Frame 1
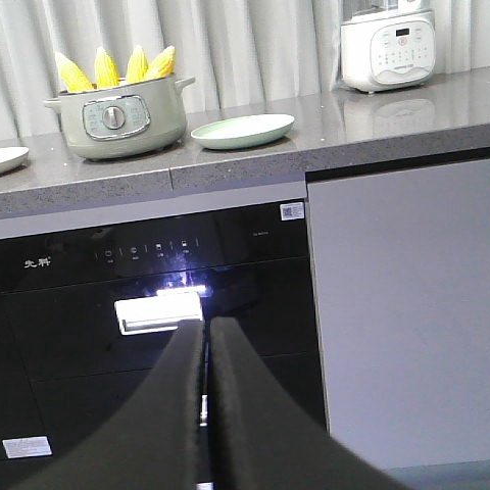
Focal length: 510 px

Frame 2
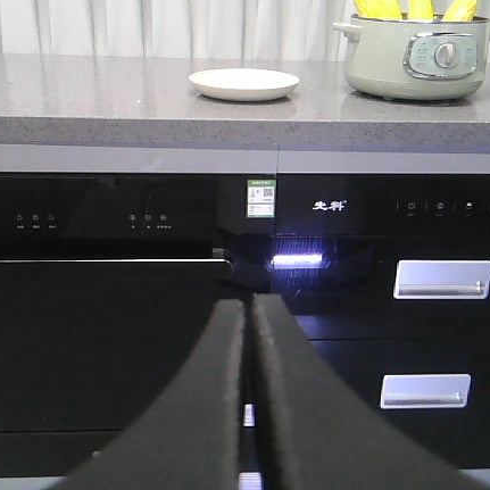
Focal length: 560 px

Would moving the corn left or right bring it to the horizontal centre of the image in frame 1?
Right
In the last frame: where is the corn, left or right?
Right
